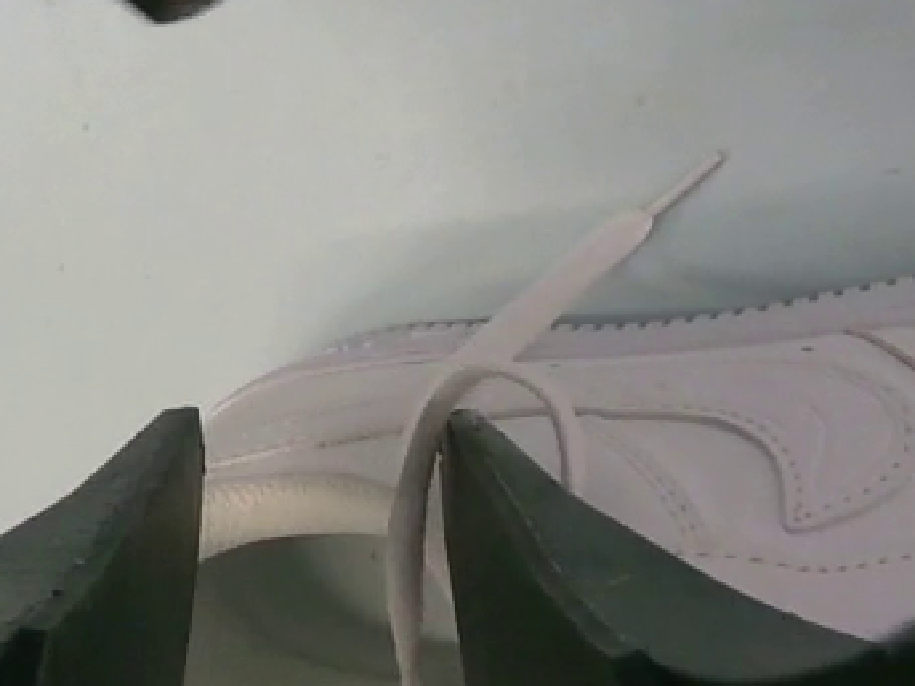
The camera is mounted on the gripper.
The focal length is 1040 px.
lens-to-shoe distance (centimetres) = 15
the shoe sideways correction (centimetres) = right: 8
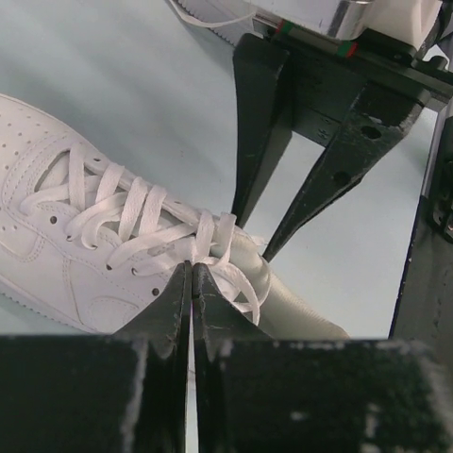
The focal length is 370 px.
lens-to-shoe at (82,241) distance (centimetres) = 18
the shoe at (82,241) sideways correction (centimetres) = left: 5
